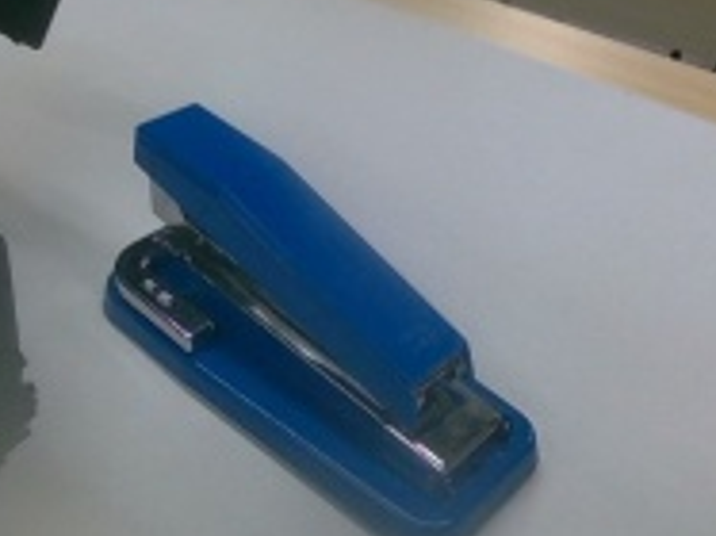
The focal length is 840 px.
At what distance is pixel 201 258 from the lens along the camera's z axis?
0.238 metres

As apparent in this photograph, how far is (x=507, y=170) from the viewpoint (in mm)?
331

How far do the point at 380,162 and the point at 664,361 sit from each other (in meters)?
0.133

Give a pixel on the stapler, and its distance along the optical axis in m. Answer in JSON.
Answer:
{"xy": [315, 281], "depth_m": 0.205}

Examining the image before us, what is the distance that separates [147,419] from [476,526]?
0.090 metres

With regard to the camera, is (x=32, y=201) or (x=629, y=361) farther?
(x=32, y=201)

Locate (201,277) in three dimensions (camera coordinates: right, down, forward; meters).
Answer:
(-0.046, 0.003, 0.240)

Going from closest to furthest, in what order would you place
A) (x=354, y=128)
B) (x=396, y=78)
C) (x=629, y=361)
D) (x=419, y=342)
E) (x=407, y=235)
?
(x=419, y=342) → (x=629, y=361) → (x=407, y=235) → (x=354, y=128) → (x=396, y=78)

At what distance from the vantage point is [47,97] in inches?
14.12

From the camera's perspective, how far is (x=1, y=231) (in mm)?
284

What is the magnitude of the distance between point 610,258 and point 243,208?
0.461ft

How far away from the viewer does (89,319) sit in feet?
0.832

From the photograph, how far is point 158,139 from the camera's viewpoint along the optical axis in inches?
9.01

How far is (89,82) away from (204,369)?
0.200 meters

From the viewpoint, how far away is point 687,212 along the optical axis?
31.6cm

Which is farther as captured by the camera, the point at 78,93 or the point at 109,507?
the point at 78,93

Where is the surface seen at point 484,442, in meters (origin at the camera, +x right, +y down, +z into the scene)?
(0.030, 0.042, 0.207)

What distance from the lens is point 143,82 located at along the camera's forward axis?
37.3 centimetres
